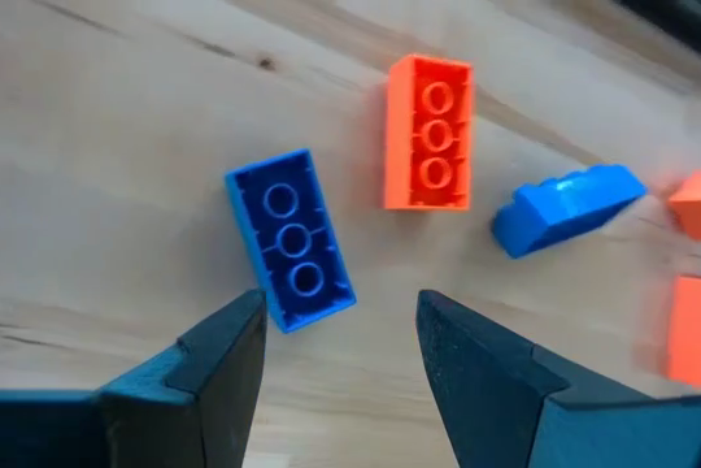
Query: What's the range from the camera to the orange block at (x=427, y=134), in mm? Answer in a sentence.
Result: Its depth is about 179 millimeters.
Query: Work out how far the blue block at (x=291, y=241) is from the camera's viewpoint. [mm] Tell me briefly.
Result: Somewhere near 167 millimeters.
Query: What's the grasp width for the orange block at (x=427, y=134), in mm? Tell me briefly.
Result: Maybe 37 millimeters.
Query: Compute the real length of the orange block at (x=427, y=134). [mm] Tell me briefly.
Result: Maybe 64 millimeters.
